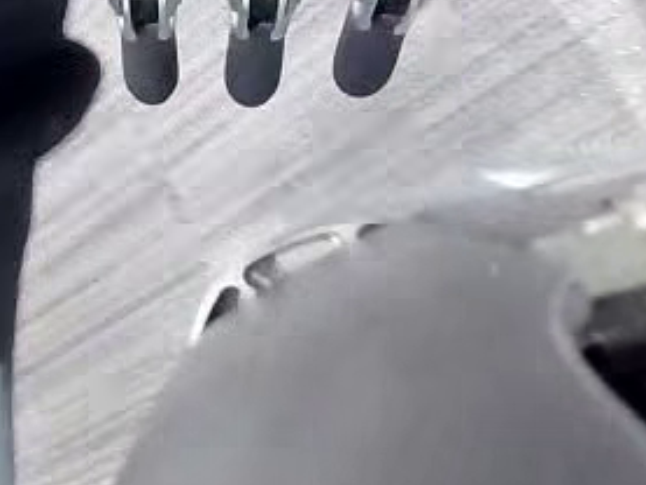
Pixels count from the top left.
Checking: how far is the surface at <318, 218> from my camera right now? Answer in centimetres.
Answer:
65.6 centimetres, roughly.
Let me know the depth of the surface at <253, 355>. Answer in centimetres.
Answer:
It's 15.1 centimetres away.
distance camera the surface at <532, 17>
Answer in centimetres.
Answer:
The camera is 59.4 centimetres from the surface at <532, 17>.
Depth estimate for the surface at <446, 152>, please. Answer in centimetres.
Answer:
About 61.9 centimetres from the camera.
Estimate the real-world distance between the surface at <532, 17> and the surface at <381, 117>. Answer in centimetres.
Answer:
roughly 13.3 centimetres
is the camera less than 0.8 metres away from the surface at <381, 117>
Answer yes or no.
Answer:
yes
